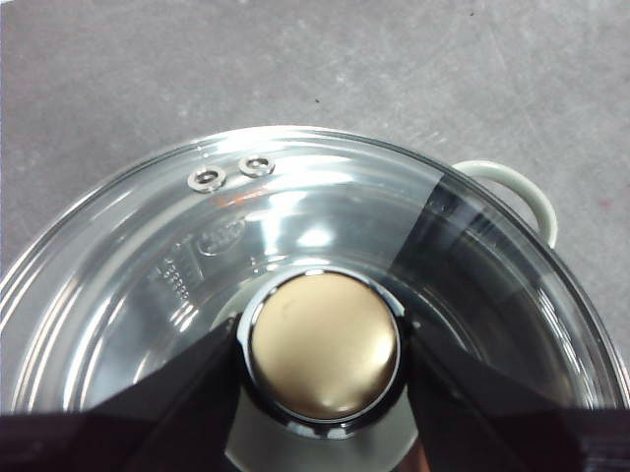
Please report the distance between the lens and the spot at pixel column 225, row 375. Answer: Maybe 4.1 inches.
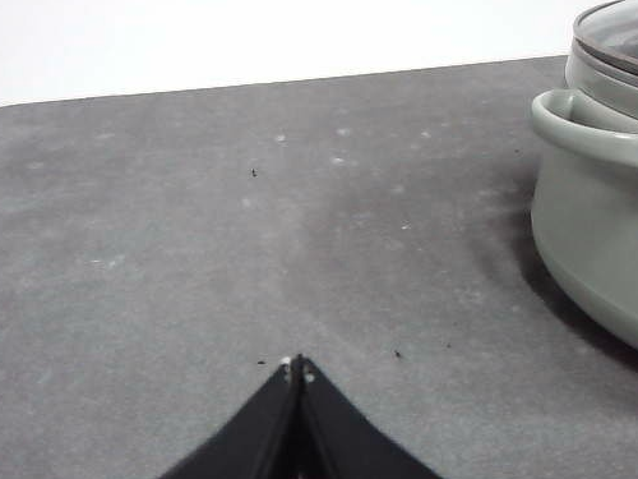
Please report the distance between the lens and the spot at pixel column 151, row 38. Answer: Maybe 29.0 inches.
